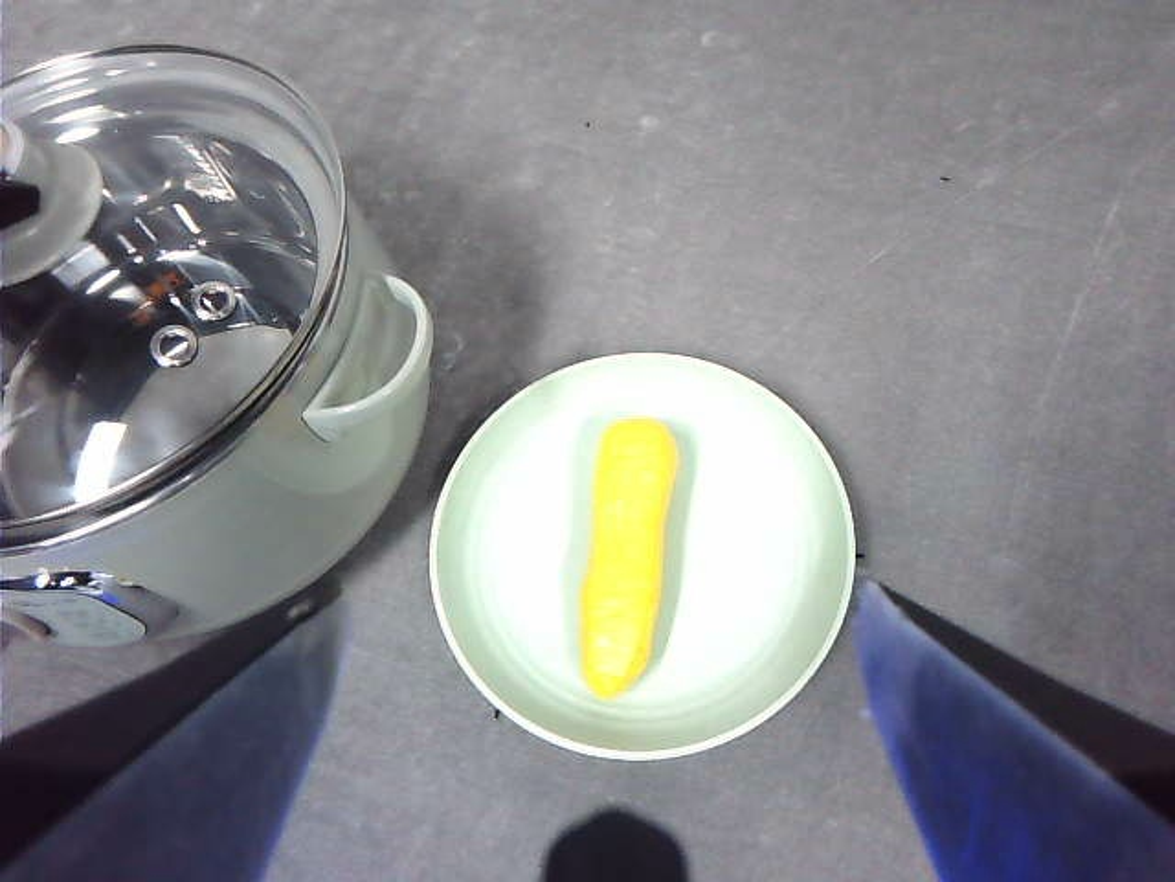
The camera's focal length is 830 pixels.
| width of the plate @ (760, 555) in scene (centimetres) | 19.7 |
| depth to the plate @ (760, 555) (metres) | 0.399 |
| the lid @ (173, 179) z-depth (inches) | 16.5 |
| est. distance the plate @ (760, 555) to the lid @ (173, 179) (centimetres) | 34.7 |
